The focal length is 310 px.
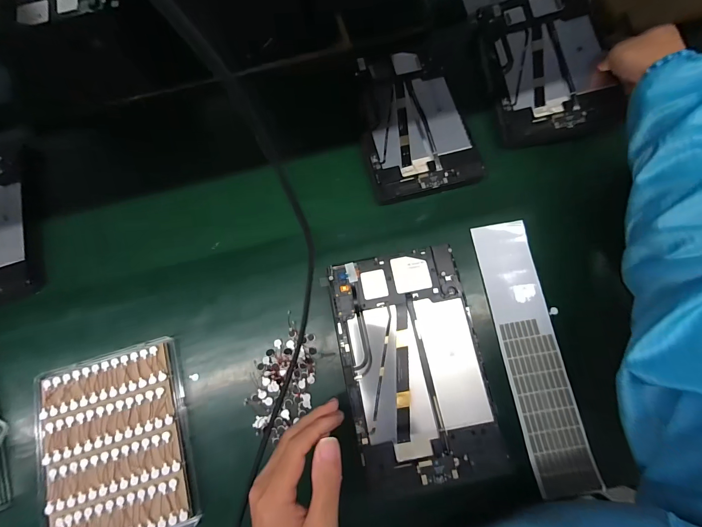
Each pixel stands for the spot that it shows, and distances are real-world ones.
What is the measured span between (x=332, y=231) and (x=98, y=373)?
1.114 ft

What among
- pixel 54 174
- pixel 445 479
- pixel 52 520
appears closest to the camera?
pixel 445 479

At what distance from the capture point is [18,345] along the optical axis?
0.413m

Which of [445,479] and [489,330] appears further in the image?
[489,330]

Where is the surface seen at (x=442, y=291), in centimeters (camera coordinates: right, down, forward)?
(10.5, 3.2, 35.8)

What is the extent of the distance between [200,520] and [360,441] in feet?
0.696

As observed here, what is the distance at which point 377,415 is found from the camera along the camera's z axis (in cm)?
33.2

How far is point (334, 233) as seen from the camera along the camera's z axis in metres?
0.431

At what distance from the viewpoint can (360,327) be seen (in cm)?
35.3

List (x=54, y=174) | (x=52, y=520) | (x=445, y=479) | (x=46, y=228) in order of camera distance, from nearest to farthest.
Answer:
1. (x=445, y=479)
2. (x=52, y=520)
3. (x=46, y=228)
4. (x=54, y=174)

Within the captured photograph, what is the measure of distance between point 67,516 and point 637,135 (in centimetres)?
75.2

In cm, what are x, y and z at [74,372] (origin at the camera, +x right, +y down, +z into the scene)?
(-34.1, 13.5, 38.7)

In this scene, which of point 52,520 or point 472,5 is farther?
point 472,5

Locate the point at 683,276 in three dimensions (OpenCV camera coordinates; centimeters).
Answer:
(27.0, 1.1, 25.4)

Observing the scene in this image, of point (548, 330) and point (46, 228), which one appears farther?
point (46, 228)

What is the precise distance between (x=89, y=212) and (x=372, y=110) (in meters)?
0.453

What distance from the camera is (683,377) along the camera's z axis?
21.4 centimetres

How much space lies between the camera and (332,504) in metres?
0.244

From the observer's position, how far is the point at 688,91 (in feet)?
1.005

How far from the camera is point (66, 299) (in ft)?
1.442

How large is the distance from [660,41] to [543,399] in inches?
16.90

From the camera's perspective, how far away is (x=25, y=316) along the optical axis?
0.425 metres

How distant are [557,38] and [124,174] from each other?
0.752m
